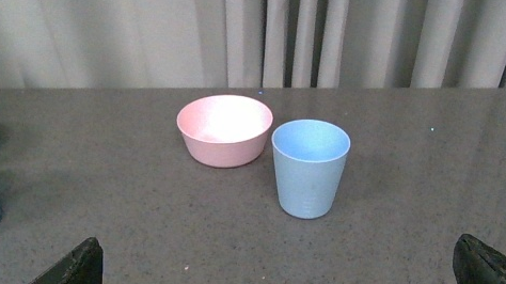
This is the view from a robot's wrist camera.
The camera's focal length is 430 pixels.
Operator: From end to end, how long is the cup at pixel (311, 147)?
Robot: 0.104m
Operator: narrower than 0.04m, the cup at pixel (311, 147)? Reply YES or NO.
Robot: NO
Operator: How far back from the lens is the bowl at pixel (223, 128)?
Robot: 0.592m
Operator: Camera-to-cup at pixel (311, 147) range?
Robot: 0.460m
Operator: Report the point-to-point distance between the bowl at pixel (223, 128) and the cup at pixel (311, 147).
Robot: 0.168m
